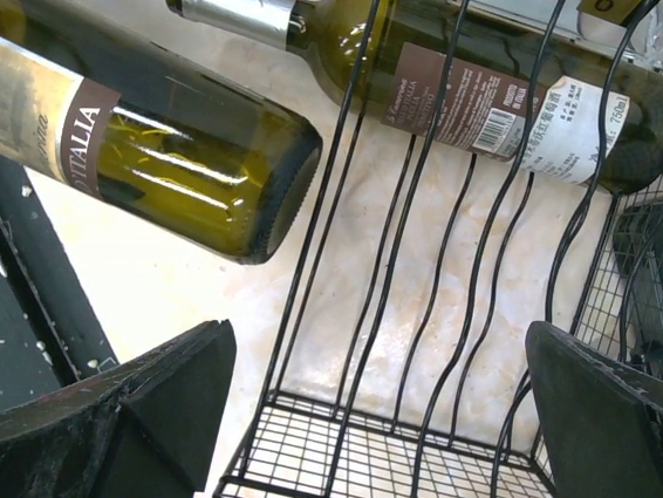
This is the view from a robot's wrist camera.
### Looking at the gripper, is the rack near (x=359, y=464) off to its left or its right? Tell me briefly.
In this image, the rack near (x=359, y=464) sits on the gripper's left.

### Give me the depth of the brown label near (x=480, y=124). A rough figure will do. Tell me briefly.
Looking through the camera, the brown label near (x=480, y=124) is about 27 cm away.

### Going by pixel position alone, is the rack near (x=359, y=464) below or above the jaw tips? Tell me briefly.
In the picture, the rack near (x=359, y=464) is below the jaw tips.

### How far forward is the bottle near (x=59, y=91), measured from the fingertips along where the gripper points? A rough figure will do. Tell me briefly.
The approach depth from the fingertips to the bottle near (x=59, y=91) is about 9 cm.

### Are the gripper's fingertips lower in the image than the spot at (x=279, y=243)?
Yes.

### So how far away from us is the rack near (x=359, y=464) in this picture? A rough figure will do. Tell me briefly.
The rack near (x=359, y=464) lies at roughly 37 cm from the camera.

